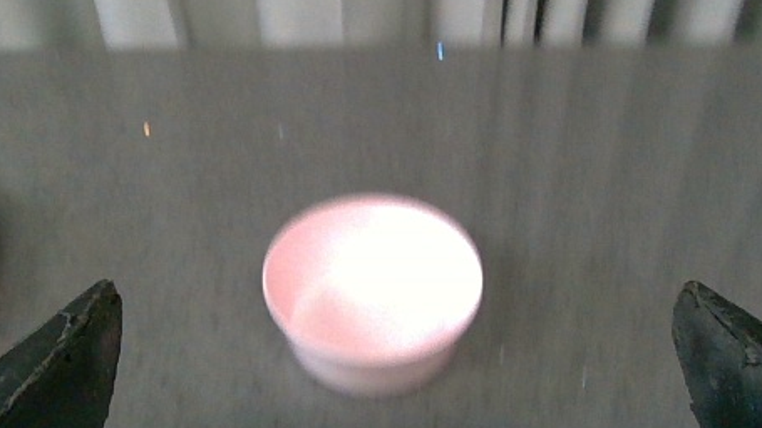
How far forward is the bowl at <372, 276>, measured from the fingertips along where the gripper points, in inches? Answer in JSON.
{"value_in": 9.9}
